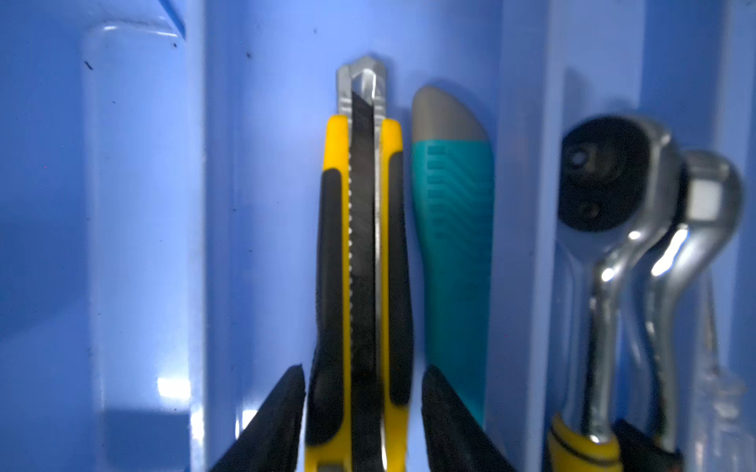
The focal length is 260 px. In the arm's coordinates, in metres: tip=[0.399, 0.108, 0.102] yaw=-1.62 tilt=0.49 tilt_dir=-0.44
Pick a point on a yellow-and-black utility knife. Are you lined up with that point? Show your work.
Yellow-and-black utility knife: at (360, 377)
Where the gripper would land: (361, 381)
Offset right in the picture ≈ 0.000 m
Offset up in the picture ≈ 0.001 m
Picture right, in the arm's axes = (cos(yaw), sin(yaw)) = (cos(-1.62), sin(-1.62)) = (-0.049, -0.999)
Picture up, in the arm's axes = (-sin(yaw), cos(yaw)) = (0.999, -0.049)
Move = offset right × picture right + offset up × picture up = 0.000 × (-0.049, -0.999) + 0.001 × (0.999, -0.049) = (0.001, 0.000) m
Goal = tip + move = (0.399, 0.108) + (0.001, 0.000) = (0.400, 0.108) m
Length of the move = √(0.001² + 0.000²) = 0.001 m
Lined up (within 0.02 m)? 0.001 < 0.02, so yes
